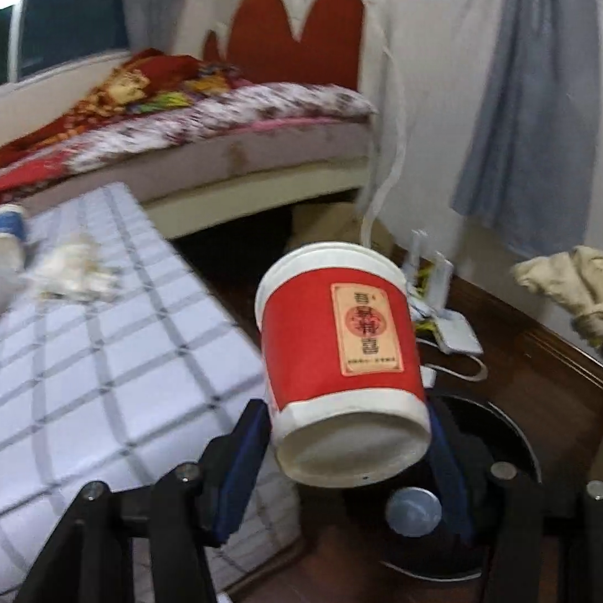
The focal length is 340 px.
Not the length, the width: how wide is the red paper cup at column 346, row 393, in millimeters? 49 millimeters
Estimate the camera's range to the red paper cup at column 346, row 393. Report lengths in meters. 0.091 meters
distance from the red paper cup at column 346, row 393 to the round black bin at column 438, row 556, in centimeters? 49.3 centimeters
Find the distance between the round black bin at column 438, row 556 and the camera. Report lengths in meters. 0.412 meters
